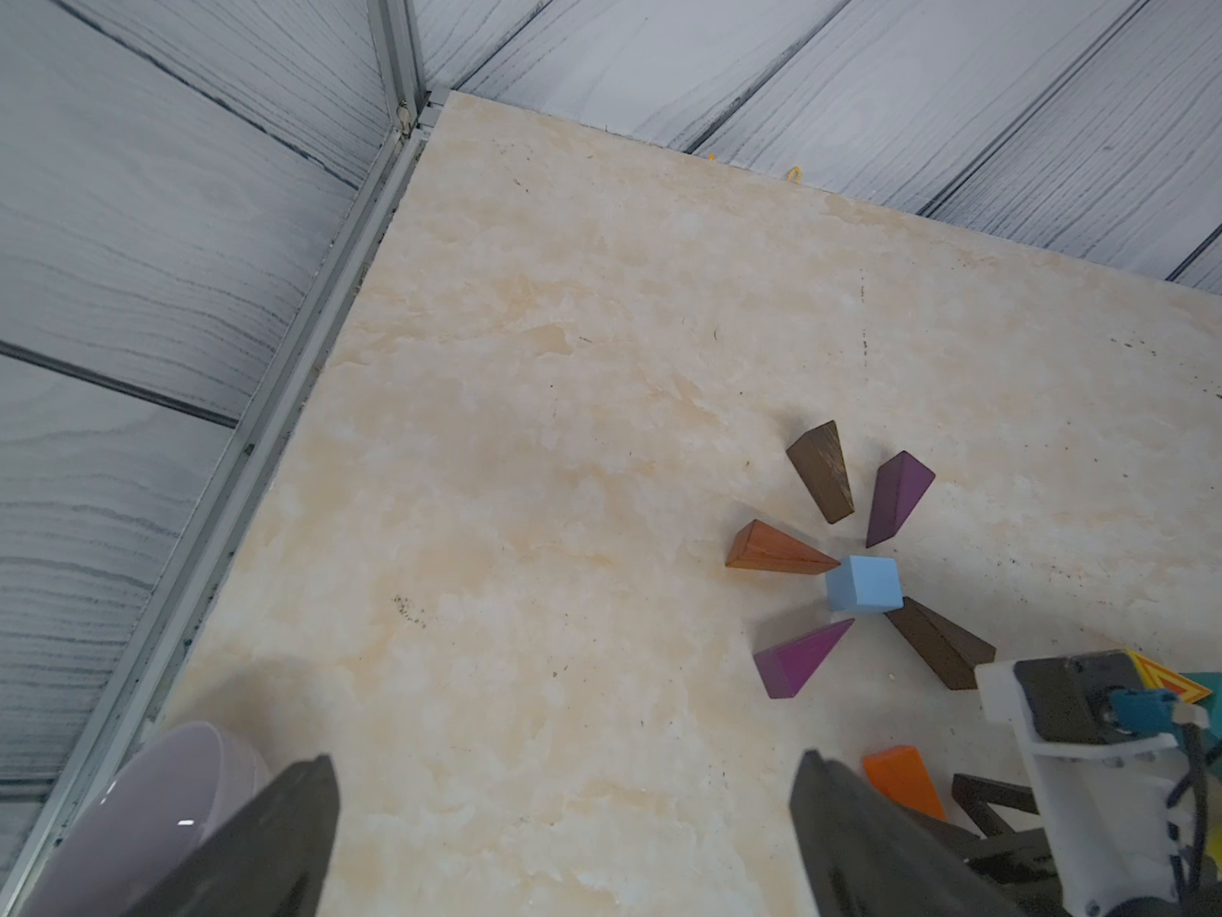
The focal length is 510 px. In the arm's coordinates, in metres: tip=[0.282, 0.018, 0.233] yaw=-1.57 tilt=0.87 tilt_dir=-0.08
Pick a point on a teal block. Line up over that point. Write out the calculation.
Teal block: at (861, 581)
Going straight down, the gripper lands at: (517, 734)
Error right in the picture: about 0.213 m
Error up in the picture: about 0.081 m
Picture right, in the arm's axes = (cos(yaw), sin(yaw)) = (cos(-1.57), sin(-1.57)) = (0.001, -1.000)
Picture up, in the arm's axes = (-sin(yaw), cos(yaw)) = (1.000, 0.001)
Move = error right * picture right + error up * picture up = 0.213 * (0.001, -1.000) + 0.081 * (1.000, 0.001) = (0.081, -0.213) m
Goal = tip + move = (0.282, 0.018) + (0.081, -0.213) = (0.363, -0.195) m
Length of the move = sqrt(0.081^2 + (-0.213)^2) = 0.228 m
Lined up to begin with (within 0.02 m)? 0.228 >= 0.02, so no
